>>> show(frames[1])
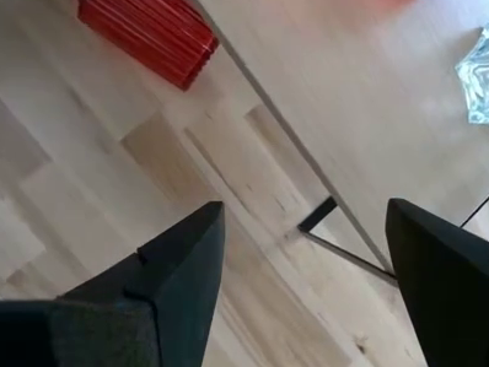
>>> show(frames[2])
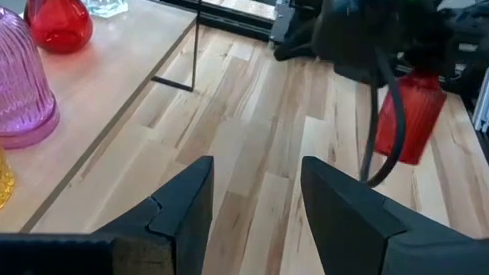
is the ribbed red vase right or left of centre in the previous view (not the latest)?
left
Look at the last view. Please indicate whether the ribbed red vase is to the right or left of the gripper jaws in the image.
right
